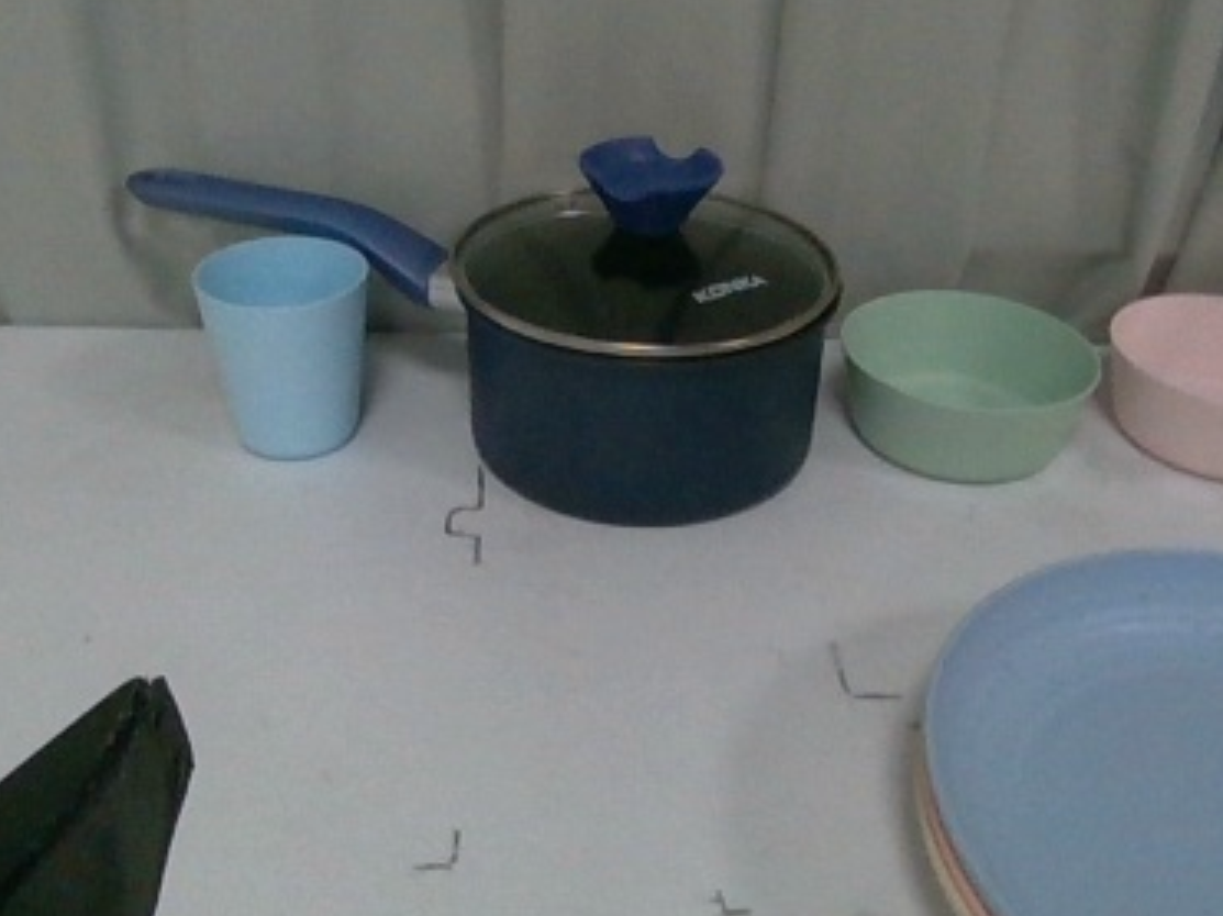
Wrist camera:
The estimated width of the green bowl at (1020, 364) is 11.2 centimetres.
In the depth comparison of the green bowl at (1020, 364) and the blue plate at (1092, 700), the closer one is the blue plate.
